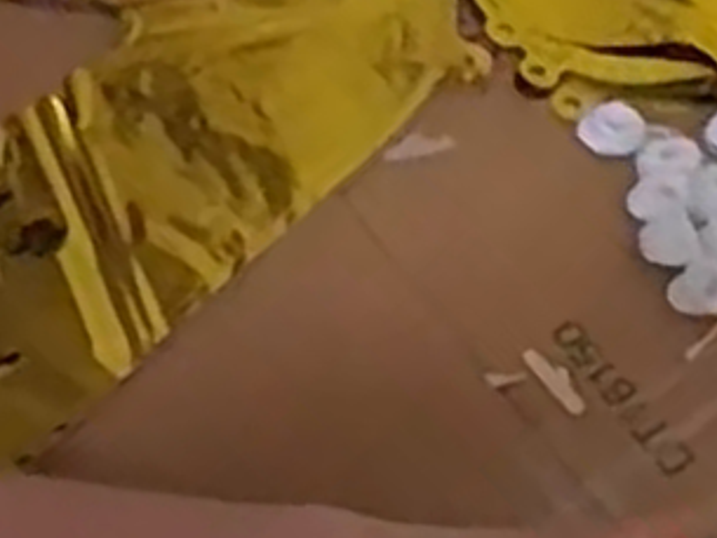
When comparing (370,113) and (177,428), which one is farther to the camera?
(370,113)

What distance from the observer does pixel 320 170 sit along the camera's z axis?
59.2 centimetres

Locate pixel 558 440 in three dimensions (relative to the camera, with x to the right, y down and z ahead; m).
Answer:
(0.067, 0.057, 0.552)

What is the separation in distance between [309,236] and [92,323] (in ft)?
0.277

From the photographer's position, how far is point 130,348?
54.8 cm

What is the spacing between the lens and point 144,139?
592 mm

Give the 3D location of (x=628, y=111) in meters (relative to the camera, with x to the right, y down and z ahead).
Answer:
(0.101, -0.059, 0.618)

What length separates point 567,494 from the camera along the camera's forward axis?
542 millimetres

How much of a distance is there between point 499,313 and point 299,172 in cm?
8.8

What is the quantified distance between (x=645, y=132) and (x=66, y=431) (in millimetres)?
241

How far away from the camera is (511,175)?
0.605 m

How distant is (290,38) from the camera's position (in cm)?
62.6

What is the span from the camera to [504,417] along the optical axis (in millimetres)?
554

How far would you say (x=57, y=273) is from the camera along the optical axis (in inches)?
21.93

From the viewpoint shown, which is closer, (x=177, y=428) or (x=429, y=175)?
(x=177, y=428)

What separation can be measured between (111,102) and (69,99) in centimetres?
1.6

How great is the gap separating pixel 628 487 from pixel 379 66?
0.611ft

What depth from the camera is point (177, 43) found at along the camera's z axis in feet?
2.014

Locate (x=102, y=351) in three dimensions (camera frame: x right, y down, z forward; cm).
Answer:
(-8.6, 2.7, 54.4)

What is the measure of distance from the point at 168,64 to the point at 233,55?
0.083 ft
